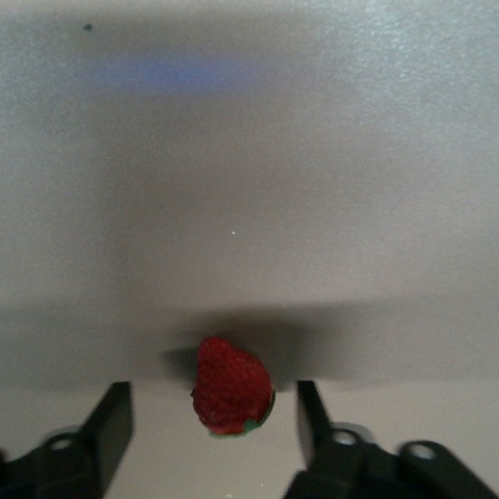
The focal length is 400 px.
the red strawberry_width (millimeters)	29
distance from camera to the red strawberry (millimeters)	143
